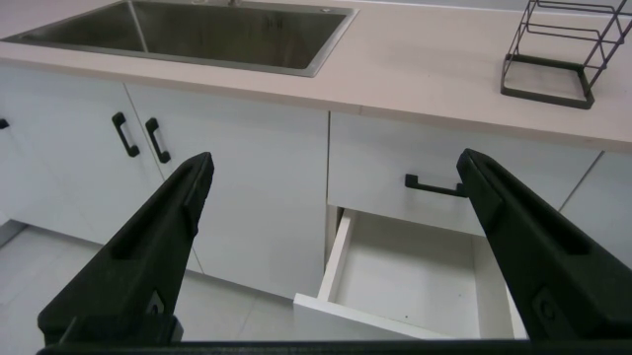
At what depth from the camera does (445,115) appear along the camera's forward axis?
44.6 centimetres

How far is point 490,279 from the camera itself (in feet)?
2.071

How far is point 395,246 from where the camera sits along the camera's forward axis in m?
0.776

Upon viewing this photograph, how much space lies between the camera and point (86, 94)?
636 millimetres

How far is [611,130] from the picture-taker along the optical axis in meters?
0.421

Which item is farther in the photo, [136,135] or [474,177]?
[136,135]

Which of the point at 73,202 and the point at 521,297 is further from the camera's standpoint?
the point at 73,202

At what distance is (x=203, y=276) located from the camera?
107.2cm

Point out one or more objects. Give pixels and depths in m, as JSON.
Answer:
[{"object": "open white drawer", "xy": [415, 281], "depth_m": 0.714}]

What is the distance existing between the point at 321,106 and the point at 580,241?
429 mm

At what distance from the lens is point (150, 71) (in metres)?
0.560

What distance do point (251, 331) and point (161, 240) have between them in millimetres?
978

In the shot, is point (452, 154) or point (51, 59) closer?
point (452, 154)

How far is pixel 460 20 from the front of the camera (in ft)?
2.577

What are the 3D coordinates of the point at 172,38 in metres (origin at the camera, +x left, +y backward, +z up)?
(0.418, -0.972, 0.436)

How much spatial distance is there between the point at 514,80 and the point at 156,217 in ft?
1.955

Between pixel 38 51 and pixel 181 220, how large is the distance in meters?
0.785

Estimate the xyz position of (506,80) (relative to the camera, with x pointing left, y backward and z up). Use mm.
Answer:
(-314, -524, 169)
